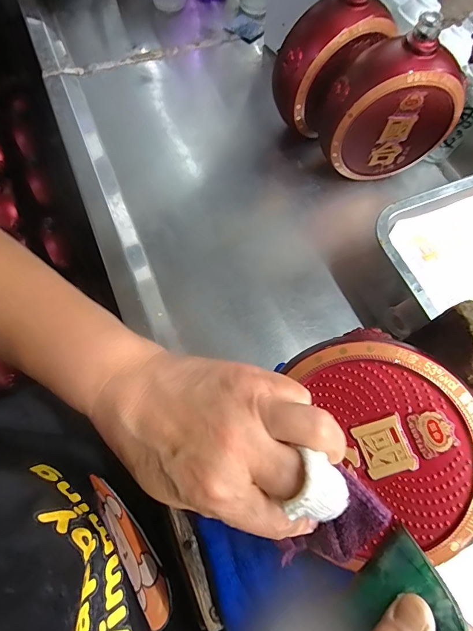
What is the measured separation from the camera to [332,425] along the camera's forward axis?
17.3 cm

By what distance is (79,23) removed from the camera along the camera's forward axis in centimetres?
57.2

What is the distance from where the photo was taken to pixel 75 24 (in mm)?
571

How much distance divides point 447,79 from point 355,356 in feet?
0.982

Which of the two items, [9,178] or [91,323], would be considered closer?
[91,323]

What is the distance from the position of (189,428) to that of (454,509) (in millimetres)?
152

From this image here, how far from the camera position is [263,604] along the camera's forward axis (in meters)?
0.235

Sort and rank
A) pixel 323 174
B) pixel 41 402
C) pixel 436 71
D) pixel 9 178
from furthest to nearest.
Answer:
pixel 9 178 → pixel 323 174 → pixel 41 402 → pixel 436 71

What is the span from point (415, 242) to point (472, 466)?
0.723ft

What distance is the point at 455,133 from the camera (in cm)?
44.2

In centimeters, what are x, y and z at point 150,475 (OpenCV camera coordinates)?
(-4.2, 7.9, 18.0)

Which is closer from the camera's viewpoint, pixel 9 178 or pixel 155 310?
pixel 155 310

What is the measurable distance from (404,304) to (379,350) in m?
0.155

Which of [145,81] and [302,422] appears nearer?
[302,422]

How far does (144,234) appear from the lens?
0.678 metres

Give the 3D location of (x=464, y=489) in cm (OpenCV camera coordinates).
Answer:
(12.3, 9.5, 20.4)

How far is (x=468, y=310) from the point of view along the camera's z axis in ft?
0.779

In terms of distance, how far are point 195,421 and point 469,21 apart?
54.2 centimetres

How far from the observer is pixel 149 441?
0.182m

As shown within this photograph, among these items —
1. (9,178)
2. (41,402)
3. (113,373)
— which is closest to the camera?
(113,373)

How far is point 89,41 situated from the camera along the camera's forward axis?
0.570 metres

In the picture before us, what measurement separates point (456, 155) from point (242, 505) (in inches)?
22.48

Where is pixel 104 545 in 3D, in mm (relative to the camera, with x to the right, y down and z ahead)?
(-78, 135, 215)
